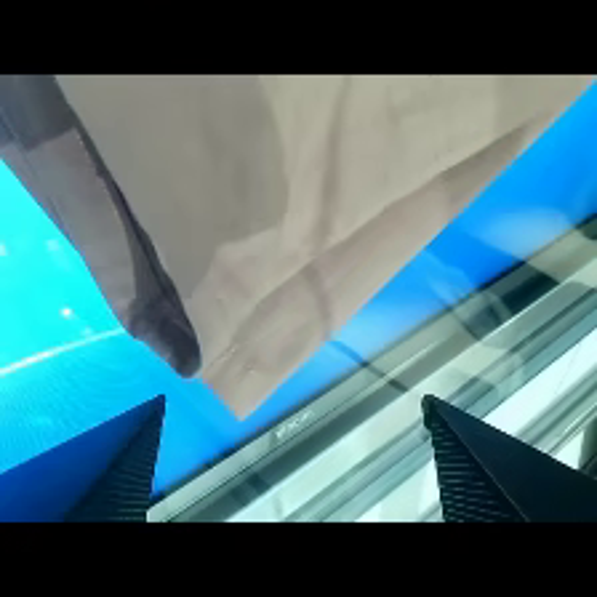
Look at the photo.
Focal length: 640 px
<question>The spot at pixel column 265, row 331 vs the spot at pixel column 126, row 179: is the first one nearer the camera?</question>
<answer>nope</answer>
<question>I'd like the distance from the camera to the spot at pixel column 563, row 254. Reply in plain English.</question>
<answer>Looks like 37.7 cm.</answer>
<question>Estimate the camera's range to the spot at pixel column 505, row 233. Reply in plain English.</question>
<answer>The depth is 33.1 cm.</answer>
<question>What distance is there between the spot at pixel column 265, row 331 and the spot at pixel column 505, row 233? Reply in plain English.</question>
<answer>Close to 15.6 cm.</answer>
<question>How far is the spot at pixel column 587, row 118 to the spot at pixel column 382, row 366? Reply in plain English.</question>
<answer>That's roughly 17.1 cm.</answer>
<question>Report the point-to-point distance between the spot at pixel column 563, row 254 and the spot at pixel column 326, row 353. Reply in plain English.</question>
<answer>Somewhere around 18.3 cm.</answer>
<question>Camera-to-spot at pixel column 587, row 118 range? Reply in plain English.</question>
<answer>33.5 cm from the camera.</answer>
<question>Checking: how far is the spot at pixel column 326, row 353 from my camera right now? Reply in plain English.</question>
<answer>About 28.2 cm.</answer>
